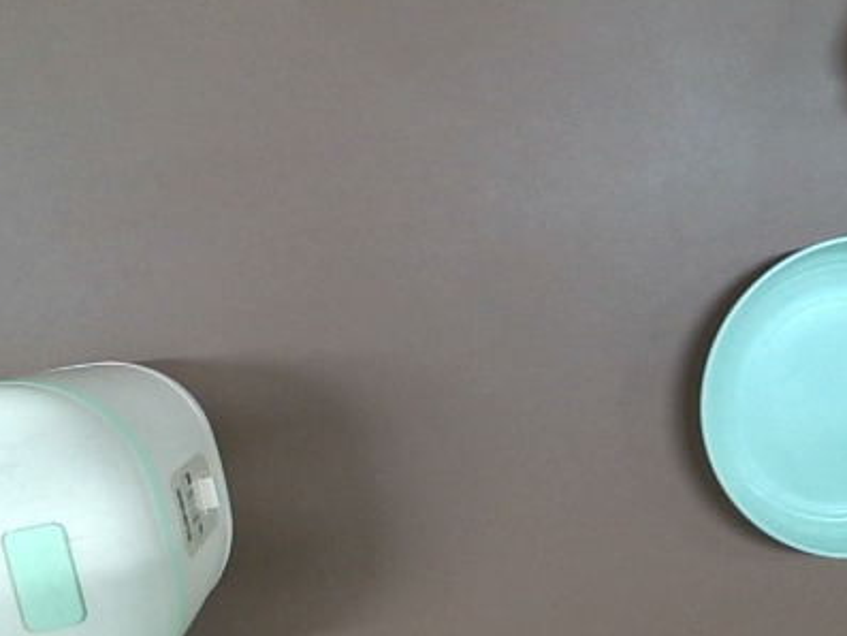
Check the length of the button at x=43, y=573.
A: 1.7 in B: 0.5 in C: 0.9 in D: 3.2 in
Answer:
A
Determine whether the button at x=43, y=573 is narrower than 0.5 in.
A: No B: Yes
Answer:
A
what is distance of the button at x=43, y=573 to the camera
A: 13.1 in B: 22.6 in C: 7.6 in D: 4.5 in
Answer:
A
